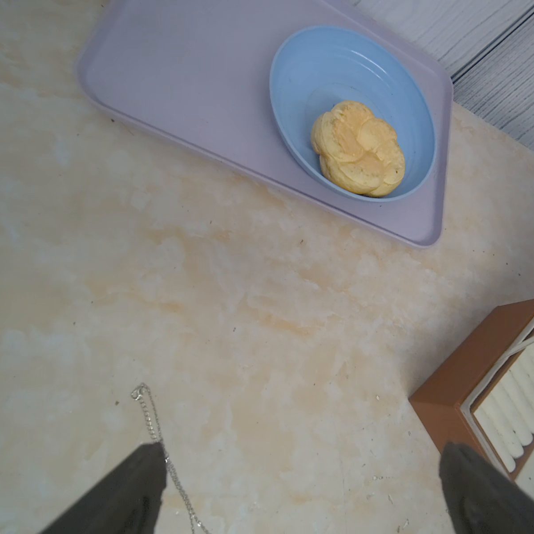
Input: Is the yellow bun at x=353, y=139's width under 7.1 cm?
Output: No
